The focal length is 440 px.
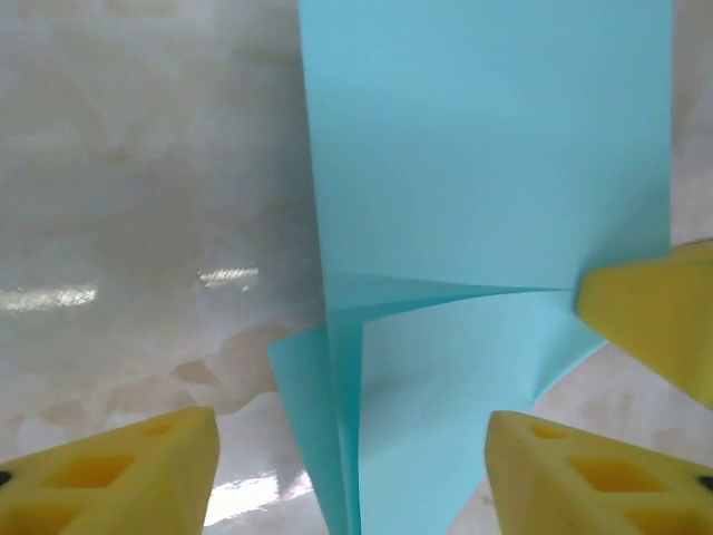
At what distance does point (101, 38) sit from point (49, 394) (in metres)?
0.104

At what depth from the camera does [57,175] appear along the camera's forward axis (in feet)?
0.404

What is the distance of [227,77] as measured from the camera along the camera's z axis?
0.463 feet

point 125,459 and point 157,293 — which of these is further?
point 157,293

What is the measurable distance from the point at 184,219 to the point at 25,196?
0.042 m

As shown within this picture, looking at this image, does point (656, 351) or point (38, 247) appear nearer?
point (656, 351)

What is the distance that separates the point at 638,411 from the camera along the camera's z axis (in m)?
0.237

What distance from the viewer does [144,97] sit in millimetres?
131

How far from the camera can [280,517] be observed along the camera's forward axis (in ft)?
0.504

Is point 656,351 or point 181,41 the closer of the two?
point 656,351

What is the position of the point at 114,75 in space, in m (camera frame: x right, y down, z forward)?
(-0.069, -0.058, 0.128)

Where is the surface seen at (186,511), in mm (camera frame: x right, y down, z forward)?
(-29, 43, 78)

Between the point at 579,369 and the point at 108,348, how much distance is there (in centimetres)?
20.6

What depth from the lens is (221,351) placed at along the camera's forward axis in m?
0.144

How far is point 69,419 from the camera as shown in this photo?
126mm

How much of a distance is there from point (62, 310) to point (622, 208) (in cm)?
16.2

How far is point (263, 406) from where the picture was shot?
0.150 metres
